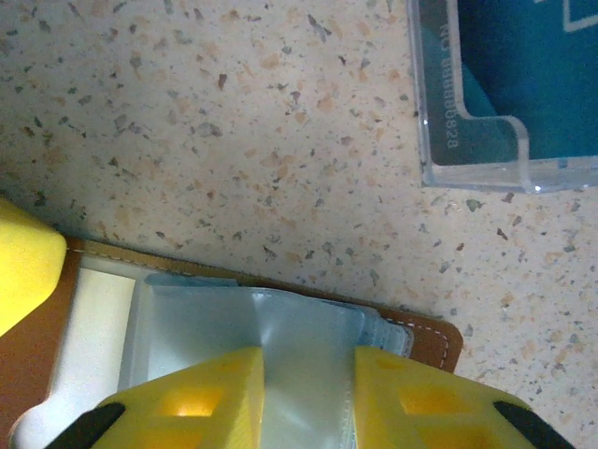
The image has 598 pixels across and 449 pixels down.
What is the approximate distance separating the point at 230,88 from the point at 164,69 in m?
0.016

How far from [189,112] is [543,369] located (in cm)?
12.3

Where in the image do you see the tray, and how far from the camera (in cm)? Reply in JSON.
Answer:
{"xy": [467, 173], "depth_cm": 8.0}

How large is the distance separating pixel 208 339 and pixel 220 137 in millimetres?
49

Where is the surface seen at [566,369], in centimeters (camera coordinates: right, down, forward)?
(8.0, 4.3, 10.9)

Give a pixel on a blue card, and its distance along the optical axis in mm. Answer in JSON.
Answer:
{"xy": [547, 65], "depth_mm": 66}

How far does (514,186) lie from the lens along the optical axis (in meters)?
0.069

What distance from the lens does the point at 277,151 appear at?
9.1cm

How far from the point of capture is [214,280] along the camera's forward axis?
94 millimetres

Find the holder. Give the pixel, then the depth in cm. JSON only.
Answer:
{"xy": [433, 339], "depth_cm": 10.0}

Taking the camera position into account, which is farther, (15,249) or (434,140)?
(434,140)

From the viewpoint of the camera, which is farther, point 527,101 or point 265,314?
point 265,314

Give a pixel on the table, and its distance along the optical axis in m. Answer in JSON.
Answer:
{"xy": [234, 140], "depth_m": 0.090}

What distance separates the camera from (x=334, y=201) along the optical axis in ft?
0.309

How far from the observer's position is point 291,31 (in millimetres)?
86

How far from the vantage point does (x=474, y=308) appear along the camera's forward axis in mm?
103

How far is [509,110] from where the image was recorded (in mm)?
72

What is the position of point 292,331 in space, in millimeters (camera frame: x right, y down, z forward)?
(-2, 26, 92)

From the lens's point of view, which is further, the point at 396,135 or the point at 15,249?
the point at 396,135

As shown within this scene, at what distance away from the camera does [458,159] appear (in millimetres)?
82

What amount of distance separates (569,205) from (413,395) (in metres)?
0.071
